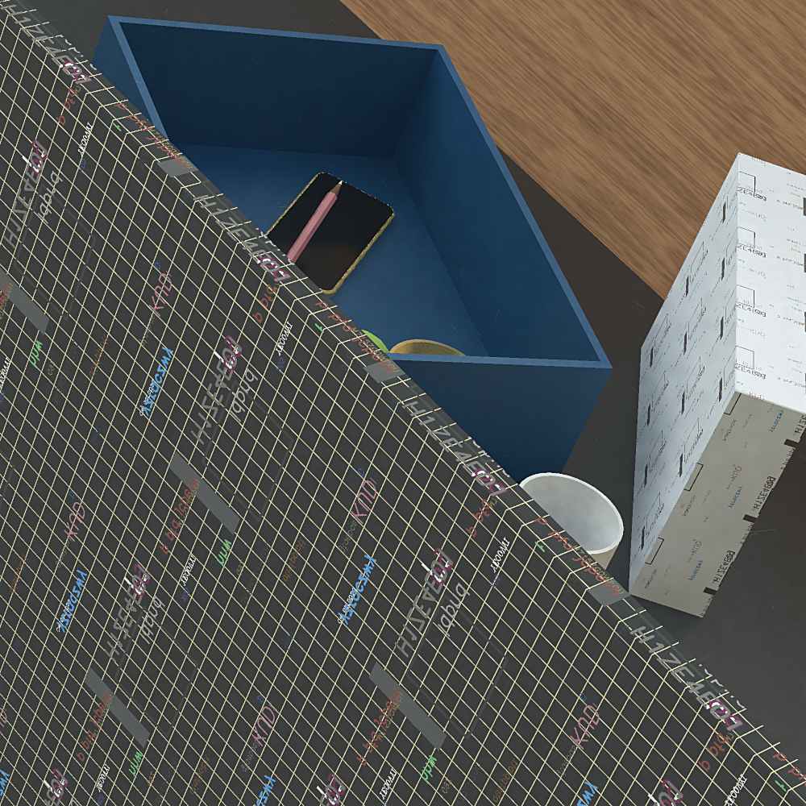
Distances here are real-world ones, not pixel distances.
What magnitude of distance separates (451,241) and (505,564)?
3.709ft

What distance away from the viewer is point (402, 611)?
172.2 centimetres

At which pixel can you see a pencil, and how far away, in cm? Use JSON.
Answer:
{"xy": [313, 223], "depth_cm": 269.7}

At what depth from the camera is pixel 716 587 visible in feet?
8.312

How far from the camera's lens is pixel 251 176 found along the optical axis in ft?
9.131

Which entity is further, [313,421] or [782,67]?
[782,67]

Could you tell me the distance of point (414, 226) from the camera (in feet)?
9.216

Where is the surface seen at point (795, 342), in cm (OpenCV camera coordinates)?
(29.0, -4.4, 249.0)

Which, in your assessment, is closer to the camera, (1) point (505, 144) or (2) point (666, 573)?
(2) point (666, 573)

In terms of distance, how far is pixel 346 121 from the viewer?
2826mm

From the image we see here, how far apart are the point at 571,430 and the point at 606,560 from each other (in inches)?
6.65

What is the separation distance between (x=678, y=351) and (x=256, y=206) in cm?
37.2

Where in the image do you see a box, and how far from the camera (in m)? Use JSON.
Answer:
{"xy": [720, 388], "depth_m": 2.466}

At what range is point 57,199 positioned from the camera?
183.5cm

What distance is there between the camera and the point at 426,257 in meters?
2.781

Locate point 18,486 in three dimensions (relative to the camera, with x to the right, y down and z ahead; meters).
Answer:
(-0.219, 0.048, 1.924)

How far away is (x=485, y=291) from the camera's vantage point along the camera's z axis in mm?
2715

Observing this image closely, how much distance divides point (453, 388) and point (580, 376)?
10.4cm

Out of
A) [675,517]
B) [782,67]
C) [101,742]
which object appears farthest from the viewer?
[782,67]
